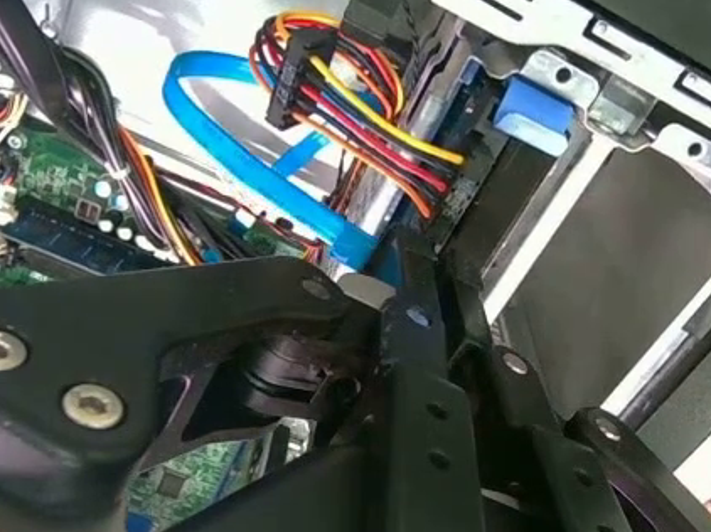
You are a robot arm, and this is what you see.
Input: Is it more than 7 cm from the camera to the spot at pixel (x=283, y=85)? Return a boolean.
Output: true
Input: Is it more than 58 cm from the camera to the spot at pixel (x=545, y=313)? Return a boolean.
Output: false
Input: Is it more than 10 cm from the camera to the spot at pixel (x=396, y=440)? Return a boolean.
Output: false
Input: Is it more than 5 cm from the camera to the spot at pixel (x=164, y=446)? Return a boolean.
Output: true
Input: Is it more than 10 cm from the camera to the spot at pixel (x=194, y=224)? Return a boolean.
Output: true
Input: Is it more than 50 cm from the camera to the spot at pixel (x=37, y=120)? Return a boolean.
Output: false
